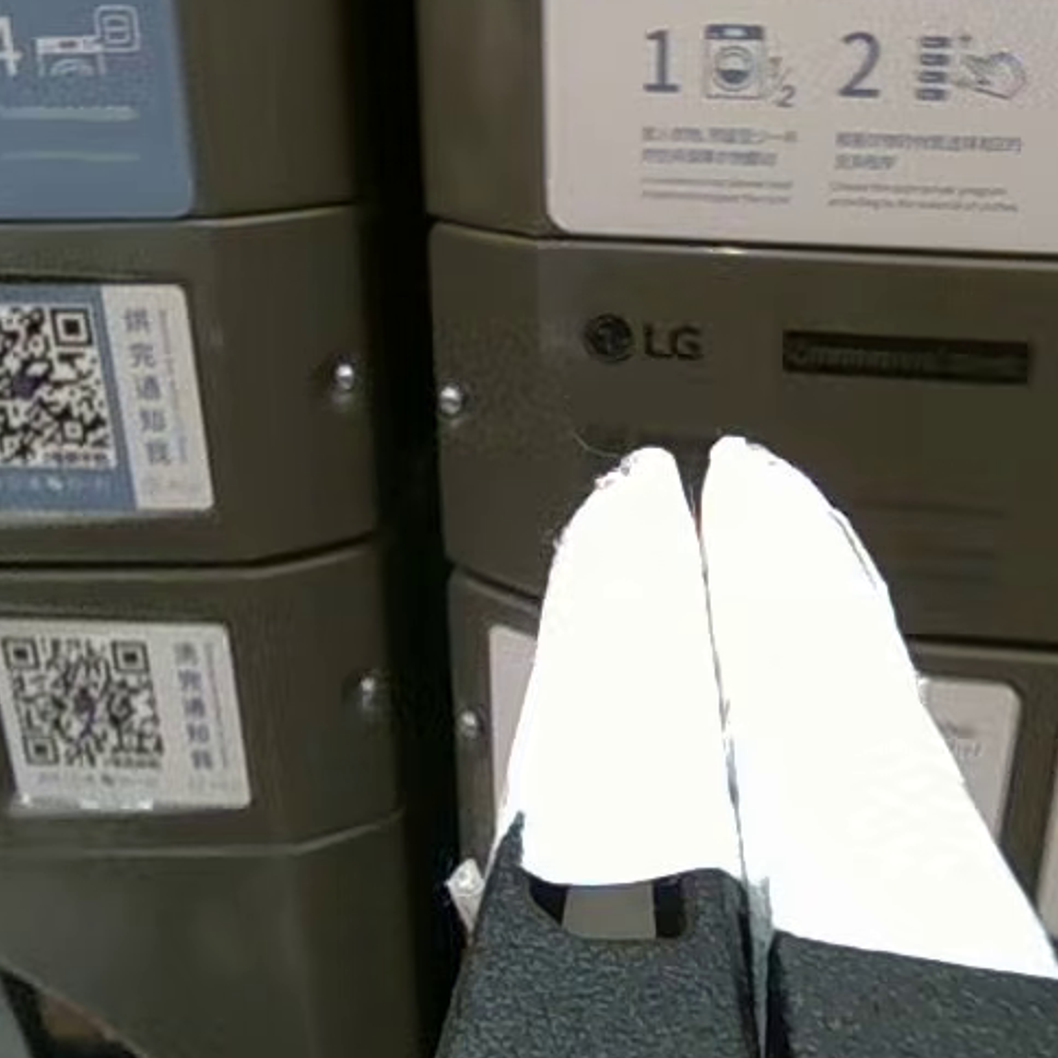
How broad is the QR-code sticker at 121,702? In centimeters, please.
9.6 cm
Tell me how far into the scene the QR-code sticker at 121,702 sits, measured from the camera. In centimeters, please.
57.6 cm
